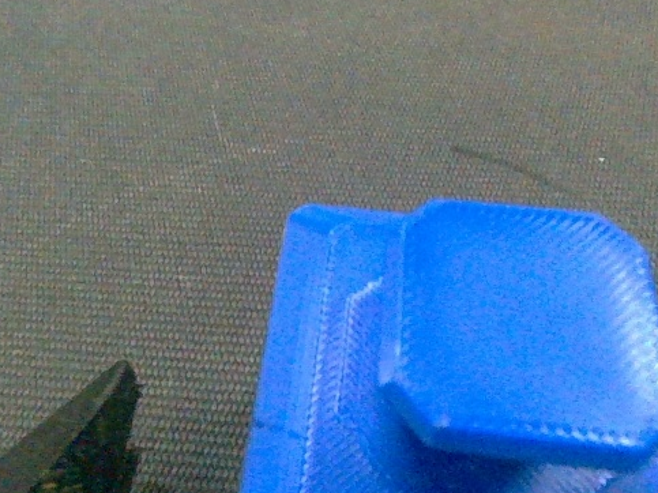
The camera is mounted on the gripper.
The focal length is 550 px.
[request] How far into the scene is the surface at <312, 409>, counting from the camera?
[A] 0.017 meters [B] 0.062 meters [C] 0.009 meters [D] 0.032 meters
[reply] B
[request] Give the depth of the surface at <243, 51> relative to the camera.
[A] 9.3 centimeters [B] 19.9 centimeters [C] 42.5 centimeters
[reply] B
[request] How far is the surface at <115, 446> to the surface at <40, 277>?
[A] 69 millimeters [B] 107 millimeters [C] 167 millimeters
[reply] A
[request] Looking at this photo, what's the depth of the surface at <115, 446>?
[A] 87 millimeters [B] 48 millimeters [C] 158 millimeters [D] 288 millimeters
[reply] A
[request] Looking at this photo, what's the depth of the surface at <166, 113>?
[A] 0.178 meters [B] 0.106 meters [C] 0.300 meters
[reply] A
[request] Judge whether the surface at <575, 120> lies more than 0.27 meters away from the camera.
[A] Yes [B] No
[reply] B
